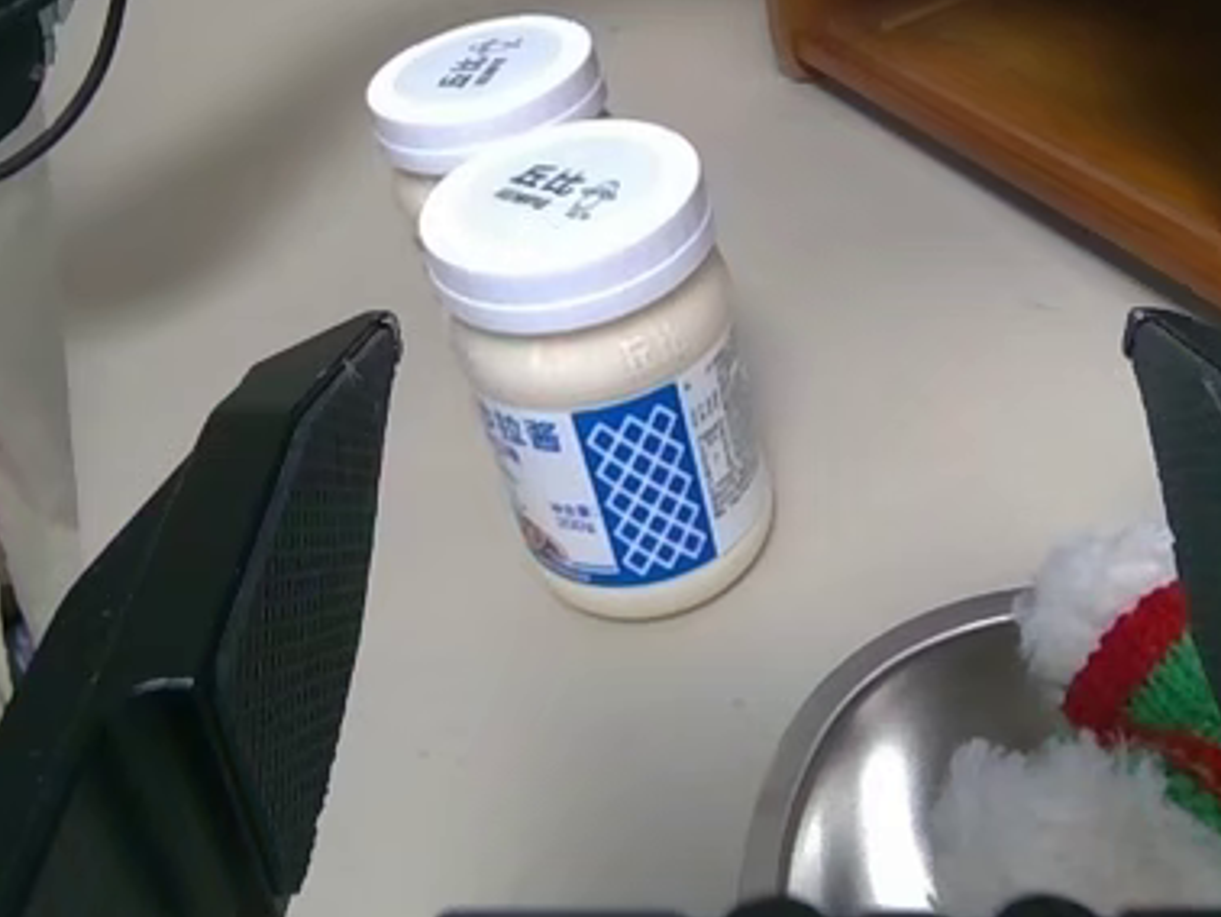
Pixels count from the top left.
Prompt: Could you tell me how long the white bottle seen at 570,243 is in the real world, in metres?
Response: 0.107 m

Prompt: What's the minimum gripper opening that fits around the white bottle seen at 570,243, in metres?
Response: 0.052 m

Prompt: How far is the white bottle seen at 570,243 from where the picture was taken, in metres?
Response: 0.237 m

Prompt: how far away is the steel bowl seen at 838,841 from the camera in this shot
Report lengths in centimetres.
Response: 19.9 cm

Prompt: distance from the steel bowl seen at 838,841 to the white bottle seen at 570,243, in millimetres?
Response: 112 mm

